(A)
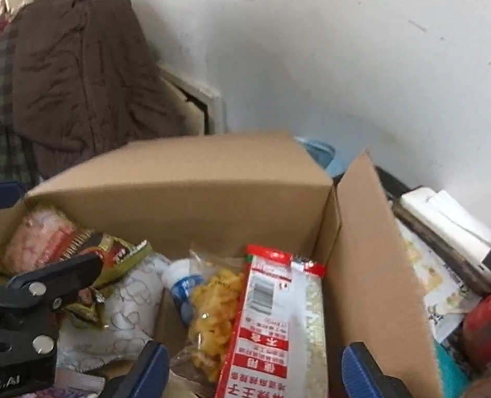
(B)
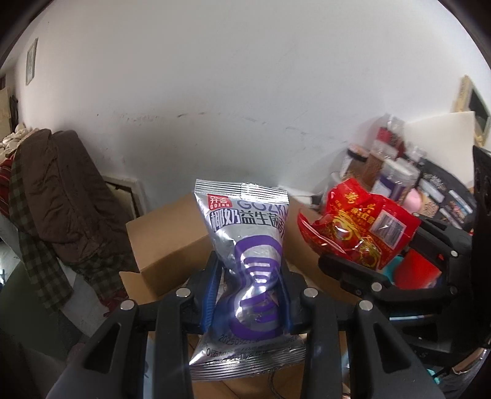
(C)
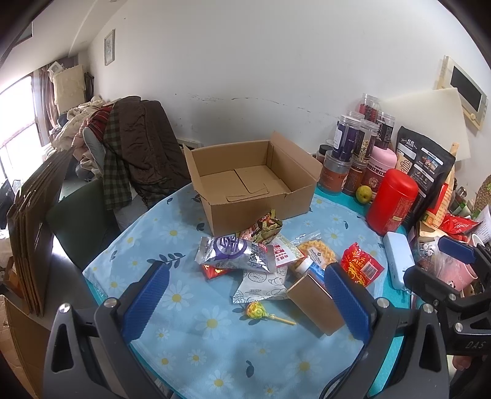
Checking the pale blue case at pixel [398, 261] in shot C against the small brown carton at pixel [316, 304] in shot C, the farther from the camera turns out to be the pale blue case.
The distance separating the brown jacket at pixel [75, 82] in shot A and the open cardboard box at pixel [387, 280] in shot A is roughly 0.676 m.
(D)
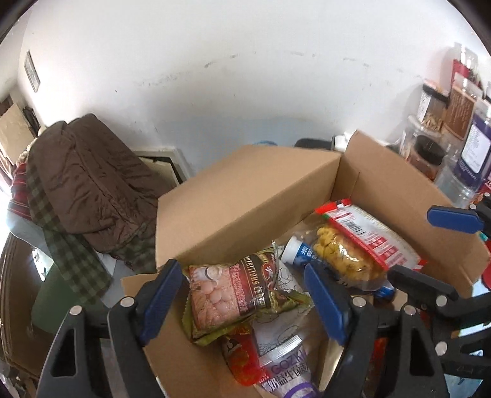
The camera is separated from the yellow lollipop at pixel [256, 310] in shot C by 0.243 m.
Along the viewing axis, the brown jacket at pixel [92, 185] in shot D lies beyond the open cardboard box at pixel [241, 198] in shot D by 0.234 m.
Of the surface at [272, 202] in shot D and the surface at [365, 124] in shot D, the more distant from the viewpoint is the surface at [365, 124] in shot D.
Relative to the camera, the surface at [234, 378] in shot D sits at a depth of 0.120 m.
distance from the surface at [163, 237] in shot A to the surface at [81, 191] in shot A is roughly 0.073 m
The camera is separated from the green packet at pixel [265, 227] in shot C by 0.308 m.
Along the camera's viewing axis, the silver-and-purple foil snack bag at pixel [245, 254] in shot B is 0.083 m out.
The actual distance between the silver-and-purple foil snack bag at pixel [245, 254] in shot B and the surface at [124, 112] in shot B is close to 0.693 m.
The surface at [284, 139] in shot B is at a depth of 0.455 m.
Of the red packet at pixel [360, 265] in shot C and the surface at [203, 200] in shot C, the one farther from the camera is the surface at [203, 200] in shot C.
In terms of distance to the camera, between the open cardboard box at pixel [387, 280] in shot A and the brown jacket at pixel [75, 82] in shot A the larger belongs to the brown jacket.
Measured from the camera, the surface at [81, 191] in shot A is 0.211 m away.
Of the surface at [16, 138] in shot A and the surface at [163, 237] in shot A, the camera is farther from the surface at [16, 138] in shot A.
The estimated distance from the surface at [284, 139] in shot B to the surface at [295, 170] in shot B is 0.093 m.
